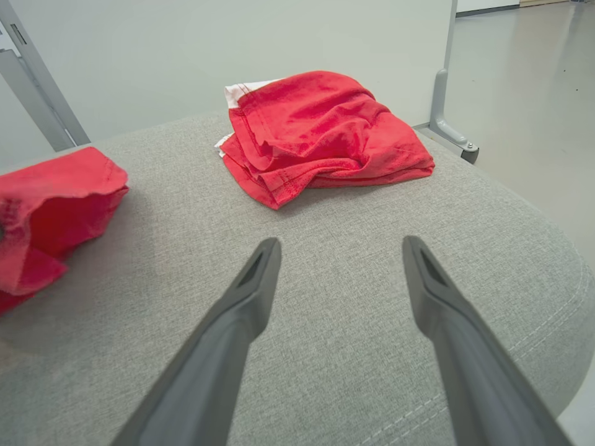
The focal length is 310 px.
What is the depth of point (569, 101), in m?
1.376
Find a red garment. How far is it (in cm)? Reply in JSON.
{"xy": [320, 138], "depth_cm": 25.2}
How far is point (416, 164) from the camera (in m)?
0.281
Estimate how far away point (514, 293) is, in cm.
20.3
